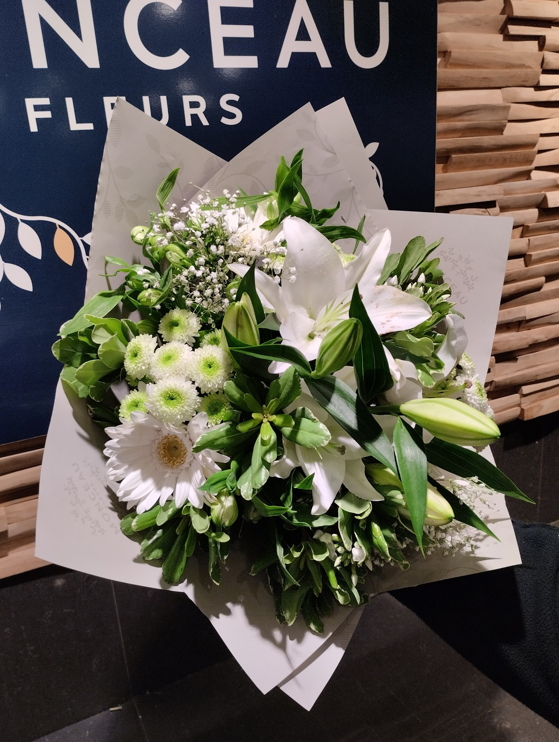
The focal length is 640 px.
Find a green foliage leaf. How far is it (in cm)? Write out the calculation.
Pixel: (412, 474)
Edge pixels: (400, 417), (422, 550)
Size in pixels = sqrt((422 - 400)^2 + (550 - 417)^2) = 135 px
True size: about 11.1 cm
Depth = focal length * true size / size in pixels = 640 * 11.1 / 135 = 52.6 cm
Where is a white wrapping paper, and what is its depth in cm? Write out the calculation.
Pixel: (80, 441)
Edge pixels: (241, 664), (290, 116)
Size in pixels = sqrt((290 - 241)^2 + (664 - 116)^2) = 550 px
True size: about 60.1 cm
Depth = focal length * true size / size in pixels = 640 * 60.1 / 550 = 69.9 cm
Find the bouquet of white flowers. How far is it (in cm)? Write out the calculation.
Pixel: (283, 394)
Edge pixels: (135, 239), (473, 547)
Size in pixels = sqrt((473 - 135)^2 + (547 - 239)^2) = 457 px
True size: about 44.4 cm
Depth = focal length * true size / size in pixels = 640 * 44.4 / 457 = 62.2 cm
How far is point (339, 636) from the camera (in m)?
0.728
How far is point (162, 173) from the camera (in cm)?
69.9
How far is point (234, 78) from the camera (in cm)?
93.3
